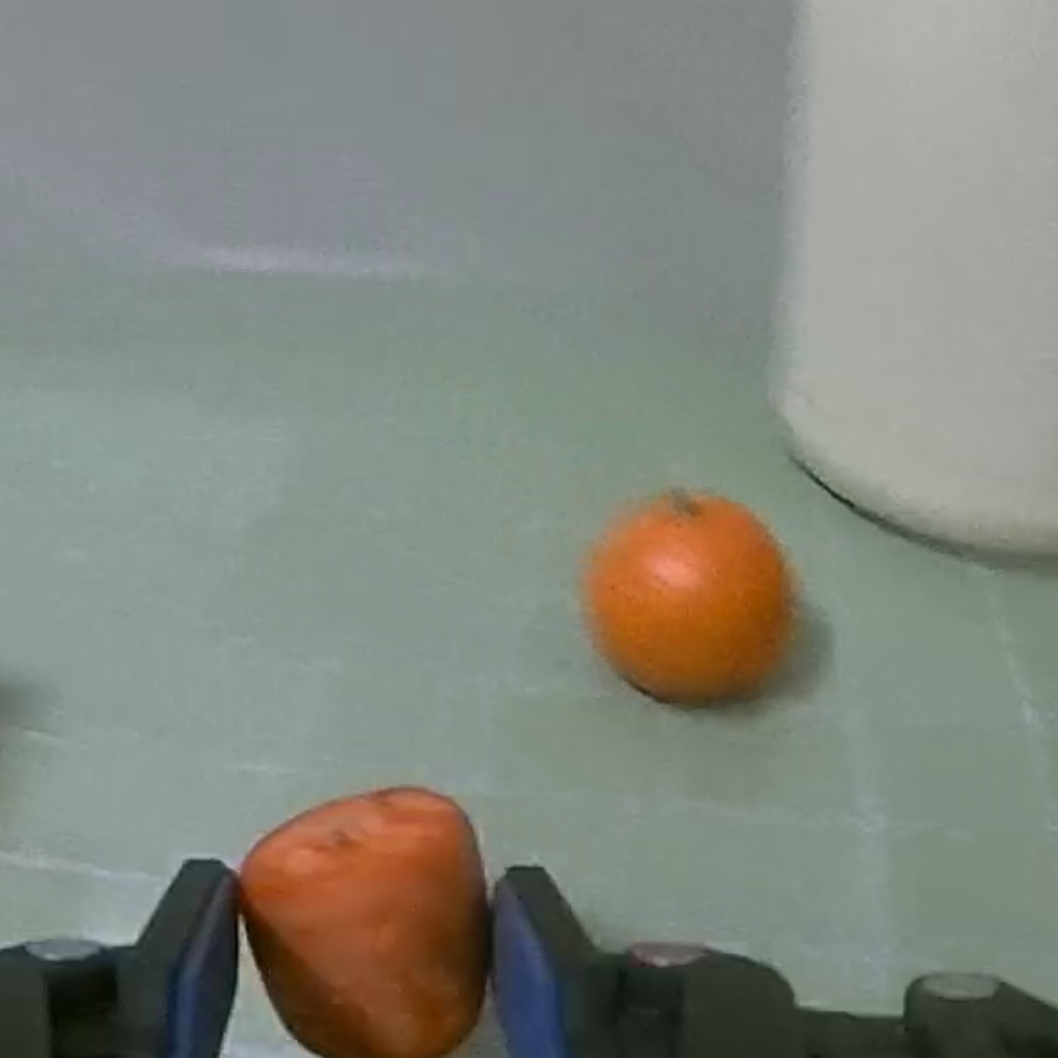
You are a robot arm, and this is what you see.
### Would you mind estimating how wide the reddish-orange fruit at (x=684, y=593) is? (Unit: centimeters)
Probably around 4.1 cm.

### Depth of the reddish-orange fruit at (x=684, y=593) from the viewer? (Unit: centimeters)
The depth is 24.7 cm.

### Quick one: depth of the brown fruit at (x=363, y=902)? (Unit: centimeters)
That's 12.3 cm.

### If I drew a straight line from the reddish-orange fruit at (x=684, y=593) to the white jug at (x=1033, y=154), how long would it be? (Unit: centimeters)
Just about 12.3 cm.

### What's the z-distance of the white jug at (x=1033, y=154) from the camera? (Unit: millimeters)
The white jug at (x=1033, y=154) sits about 249 mm away.

